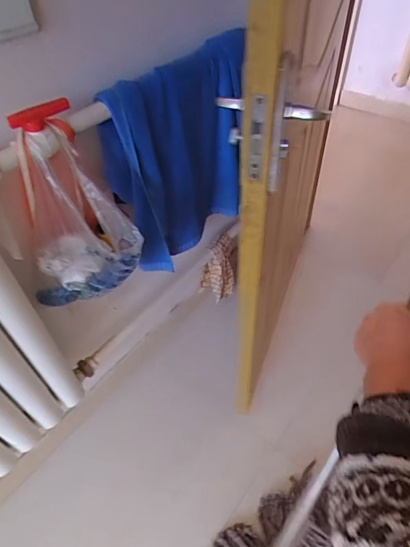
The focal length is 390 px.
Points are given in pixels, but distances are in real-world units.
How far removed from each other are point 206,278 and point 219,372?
36.6 cm

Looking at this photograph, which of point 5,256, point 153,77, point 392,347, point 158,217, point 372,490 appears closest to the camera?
point 372,490

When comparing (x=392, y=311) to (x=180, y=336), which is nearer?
(x=392, y=311)

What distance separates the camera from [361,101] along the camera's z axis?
7.050ft

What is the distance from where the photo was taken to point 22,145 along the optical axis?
1.946 ft

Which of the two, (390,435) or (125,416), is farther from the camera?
(125,416)

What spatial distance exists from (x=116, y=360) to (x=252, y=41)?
1.052 metres

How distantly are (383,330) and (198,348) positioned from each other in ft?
3.325

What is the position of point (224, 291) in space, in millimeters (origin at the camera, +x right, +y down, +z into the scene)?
(68, 64, 1389)

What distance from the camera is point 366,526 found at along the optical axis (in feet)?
0.863

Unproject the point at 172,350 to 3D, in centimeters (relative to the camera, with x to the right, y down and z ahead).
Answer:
(-11.5, 27.0, 137.6)

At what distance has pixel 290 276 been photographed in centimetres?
155.3

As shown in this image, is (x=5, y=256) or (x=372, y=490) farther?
(x=5, y=256)

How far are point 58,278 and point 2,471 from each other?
46.4cm

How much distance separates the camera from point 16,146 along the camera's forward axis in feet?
1.955

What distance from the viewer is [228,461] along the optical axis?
1381mm

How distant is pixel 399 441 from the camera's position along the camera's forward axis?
0.318 metres

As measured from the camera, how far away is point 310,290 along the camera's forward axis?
157.5 centimetres

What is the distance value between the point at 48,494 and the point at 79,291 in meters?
0.737

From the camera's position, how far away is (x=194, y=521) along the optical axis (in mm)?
1270

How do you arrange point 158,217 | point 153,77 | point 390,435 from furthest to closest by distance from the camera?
point 158,217
point 153,77
point 390,435

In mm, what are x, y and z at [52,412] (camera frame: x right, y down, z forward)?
(-358, 325, 915)

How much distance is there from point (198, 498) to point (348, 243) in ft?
3.615
